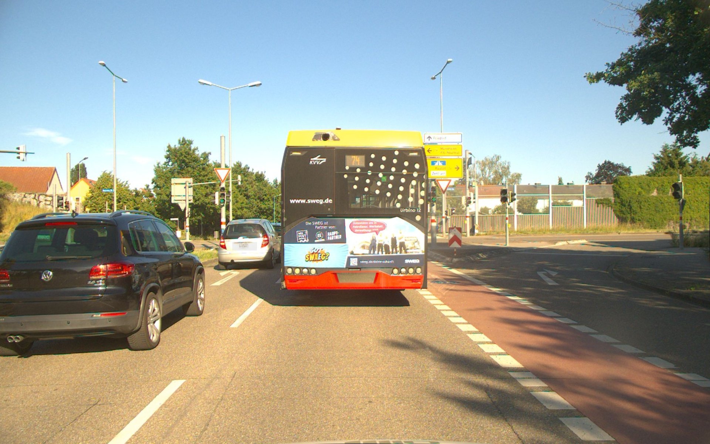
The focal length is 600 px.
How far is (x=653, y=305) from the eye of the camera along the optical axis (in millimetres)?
11385

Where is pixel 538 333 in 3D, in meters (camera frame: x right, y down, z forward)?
(2.47, 1.53, 8.28)

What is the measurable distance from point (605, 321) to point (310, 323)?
464cm

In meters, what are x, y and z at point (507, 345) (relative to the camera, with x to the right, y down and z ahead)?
(1.85, 1.52, 7.52)

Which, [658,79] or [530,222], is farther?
[530,222]

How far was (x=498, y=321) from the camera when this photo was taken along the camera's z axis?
925 centimetres

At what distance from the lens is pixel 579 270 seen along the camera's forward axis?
1894 centimetres

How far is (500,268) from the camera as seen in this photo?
19.5m

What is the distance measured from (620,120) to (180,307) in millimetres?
12116

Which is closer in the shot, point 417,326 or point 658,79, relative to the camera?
point 417,326

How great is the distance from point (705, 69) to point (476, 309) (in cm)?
713

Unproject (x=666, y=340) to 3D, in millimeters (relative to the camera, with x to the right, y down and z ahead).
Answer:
(4112, 1563, 8021)

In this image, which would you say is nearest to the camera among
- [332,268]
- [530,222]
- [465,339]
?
[465,339]

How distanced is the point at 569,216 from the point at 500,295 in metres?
56.7

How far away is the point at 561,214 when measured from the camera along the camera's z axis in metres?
65.5

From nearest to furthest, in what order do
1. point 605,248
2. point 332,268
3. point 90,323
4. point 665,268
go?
1. point 90,323
2. point 332,268
3. point 665,268
4. point 605,248

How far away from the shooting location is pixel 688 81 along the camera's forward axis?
14.5 metres

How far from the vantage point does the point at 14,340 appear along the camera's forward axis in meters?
6.30

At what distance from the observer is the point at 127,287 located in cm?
663

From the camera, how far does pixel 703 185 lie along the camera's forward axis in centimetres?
6706

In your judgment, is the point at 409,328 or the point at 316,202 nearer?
the point at 409,328

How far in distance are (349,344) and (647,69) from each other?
934 cm

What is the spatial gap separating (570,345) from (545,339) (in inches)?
15.6
